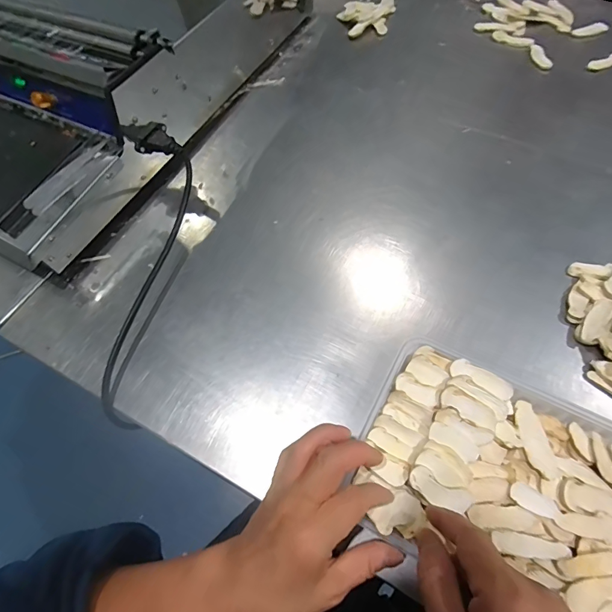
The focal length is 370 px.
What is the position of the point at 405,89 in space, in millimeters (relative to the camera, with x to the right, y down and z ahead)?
(142, -308, 532)

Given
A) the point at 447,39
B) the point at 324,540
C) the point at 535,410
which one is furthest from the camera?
the point at 447,39

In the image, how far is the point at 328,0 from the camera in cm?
64.4

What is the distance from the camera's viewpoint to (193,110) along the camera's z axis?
490 millimetres

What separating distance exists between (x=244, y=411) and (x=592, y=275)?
369 mm

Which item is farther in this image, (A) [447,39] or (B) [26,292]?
(A) [447,39]

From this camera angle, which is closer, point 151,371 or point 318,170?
point 151,371

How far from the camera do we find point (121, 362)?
37.5 cm

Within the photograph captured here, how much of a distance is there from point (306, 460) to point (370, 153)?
0.381m

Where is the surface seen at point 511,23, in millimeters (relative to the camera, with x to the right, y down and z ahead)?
(315, -434, 572)

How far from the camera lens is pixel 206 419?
1.118 ft

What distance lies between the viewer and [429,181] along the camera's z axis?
0.460m

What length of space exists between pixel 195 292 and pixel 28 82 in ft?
1.129

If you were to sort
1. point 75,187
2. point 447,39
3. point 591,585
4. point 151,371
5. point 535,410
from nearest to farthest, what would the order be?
point 591,585 → point 535,410 → point 151,371 → point 75,187 → point 447,39

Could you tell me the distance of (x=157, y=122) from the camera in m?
0.447

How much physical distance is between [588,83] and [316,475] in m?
0.624

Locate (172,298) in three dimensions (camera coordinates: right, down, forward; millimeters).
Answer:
(-145, -8, 403)

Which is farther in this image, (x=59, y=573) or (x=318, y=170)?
(x=318, y=170)

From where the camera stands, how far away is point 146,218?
0.454m

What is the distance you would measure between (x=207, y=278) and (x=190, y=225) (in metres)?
0.080

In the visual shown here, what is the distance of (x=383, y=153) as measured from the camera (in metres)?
0.473

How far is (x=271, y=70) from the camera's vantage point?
1.870ft

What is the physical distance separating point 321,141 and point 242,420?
36.2cm
